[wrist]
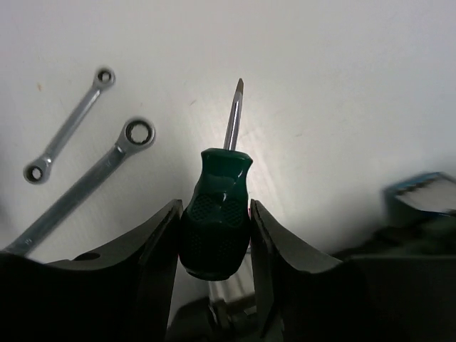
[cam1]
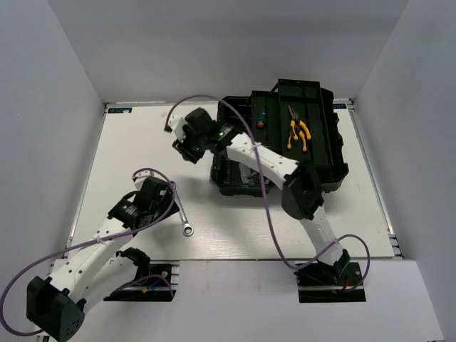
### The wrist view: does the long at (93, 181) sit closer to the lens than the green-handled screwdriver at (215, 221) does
no

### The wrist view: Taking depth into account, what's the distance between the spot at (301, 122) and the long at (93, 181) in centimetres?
22.7

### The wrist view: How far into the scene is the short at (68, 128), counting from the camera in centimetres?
27.9

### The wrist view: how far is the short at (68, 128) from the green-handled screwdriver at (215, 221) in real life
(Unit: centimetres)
23.2

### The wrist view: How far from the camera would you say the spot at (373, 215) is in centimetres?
31.8

